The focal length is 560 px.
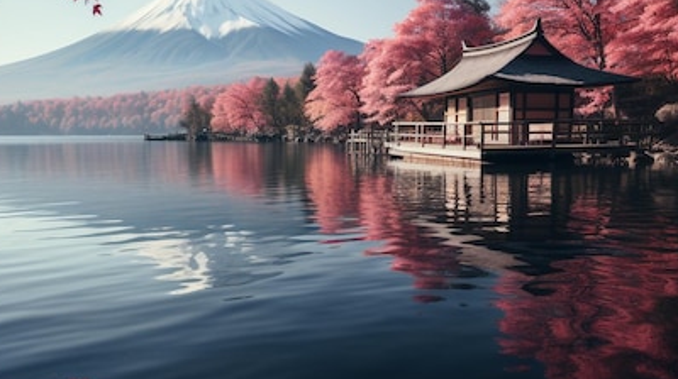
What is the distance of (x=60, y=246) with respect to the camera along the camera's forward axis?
9694mm

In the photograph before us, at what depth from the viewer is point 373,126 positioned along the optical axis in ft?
185

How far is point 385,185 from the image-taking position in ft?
62.6

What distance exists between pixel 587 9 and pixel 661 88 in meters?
5.76

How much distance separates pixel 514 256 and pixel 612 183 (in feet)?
36.6

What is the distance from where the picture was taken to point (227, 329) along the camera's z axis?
211 inches

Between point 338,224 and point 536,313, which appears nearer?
point 536,313

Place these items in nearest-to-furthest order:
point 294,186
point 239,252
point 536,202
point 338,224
point 239,252 < point 338,224 < point 536,202 < point 294,186

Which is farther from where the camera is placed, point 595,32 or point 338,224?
point 595,32

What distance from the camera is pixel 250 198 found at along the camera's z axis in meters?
16.3

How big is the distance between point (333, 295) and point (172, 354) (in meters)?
2.27

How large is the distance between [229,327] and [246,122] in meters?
72.9

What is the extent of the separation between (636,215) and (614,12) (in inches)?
774

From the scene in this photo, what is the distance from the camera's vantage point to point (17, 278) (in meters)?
7.46

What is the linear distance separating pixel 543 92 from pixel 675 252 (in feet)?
62.3

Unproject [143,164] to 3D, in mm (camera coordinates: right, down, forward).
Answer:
(-11785, -1473, 32754)

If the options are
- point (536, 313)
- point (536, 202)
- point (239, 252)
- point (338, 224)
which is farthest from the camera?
point (536, 202)

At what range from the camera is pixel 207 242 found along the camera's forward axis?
9.84 metres

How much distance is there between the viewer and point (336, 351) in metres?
4.82

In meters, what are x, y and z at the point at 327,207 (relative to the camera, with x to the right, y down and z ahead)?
(-0.31, 0.45, 14.19)

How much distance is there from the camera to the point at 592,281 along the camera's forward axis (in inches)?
274

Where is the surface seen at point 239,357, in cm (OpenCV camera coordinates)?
(-84, 141, 466)

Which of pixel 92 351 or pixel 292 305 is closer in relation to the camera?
pixel 92 351
